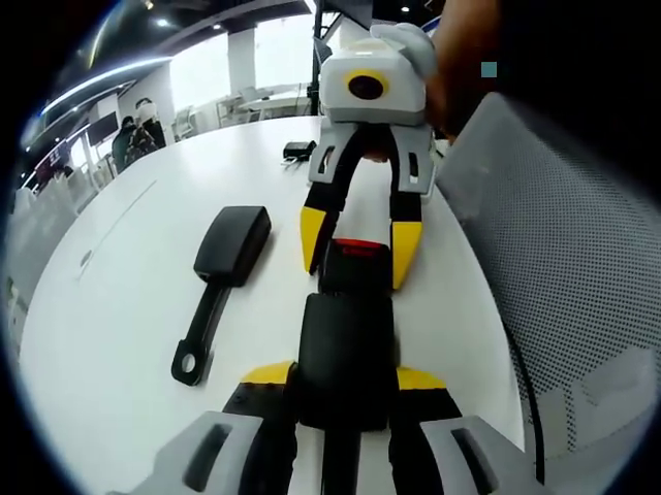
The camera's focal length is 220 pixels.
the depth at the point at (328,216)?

16.5 centimetres

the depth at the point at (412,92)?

10.7 centimetres

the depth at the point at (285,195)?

25.5 centimetres

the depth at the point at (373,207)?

24.0 centimetres

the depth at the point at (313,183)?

16.5 centimetres

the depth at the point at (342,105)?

13.0 centimetres

